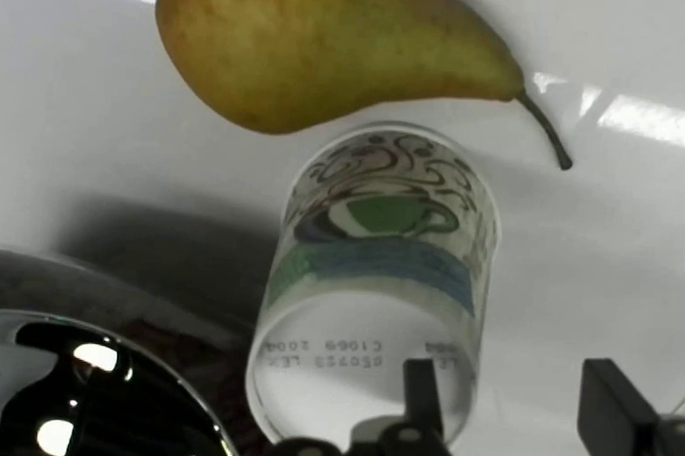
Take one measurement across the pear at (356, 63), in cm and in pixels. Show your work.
Actual size ~ 11.9 cm
Edge pixels: (162, 40), (523, 83)
Apparent size = sqrt((523 - 162)**2 + (83 - 40)**2) = 364 px
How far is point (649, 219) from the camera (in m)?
0.269
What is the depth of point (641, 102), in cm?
24.8
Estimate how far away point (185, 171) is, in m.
0.269
